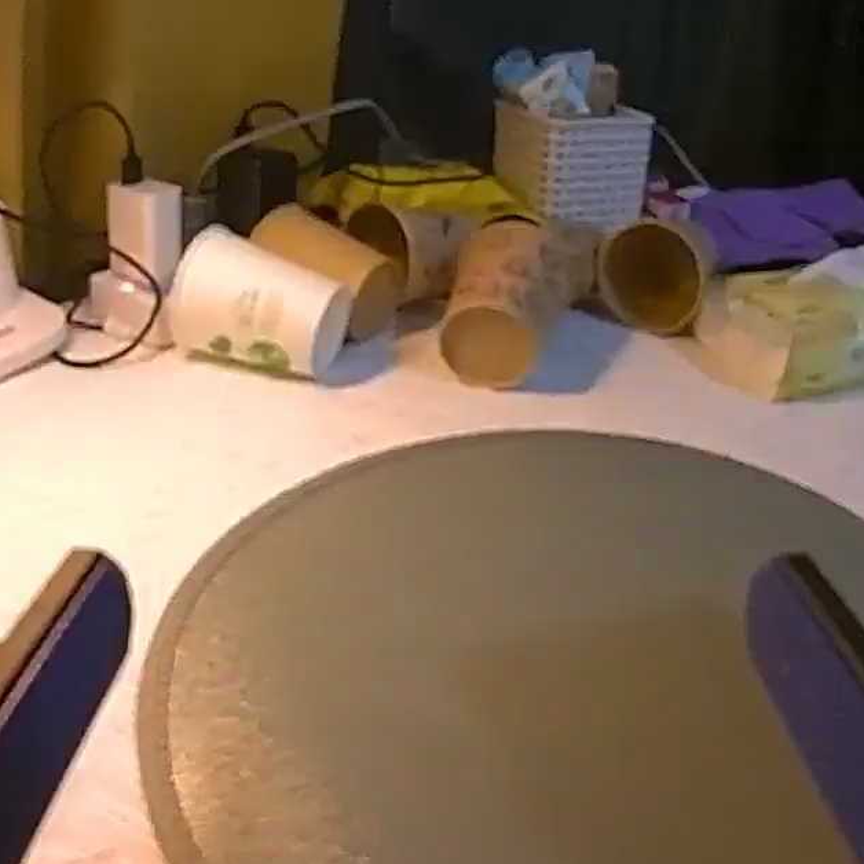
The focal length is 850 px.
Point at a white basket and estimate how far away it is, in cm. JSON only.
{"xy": [573, 158], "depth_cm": 60.8}
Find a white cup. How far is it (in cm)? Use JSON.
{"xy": [256, 312], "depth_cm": 43.2}
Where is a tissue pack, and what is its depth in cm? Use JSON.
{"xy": [817, 330], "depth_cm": 44.5}
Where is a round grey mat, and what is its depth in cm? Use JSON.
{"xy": [508, 771], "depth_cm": 22.6}
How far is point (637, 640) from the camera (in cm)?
28.0
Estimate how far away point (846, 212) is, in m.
0.684
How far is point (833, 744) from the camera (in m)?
0.085
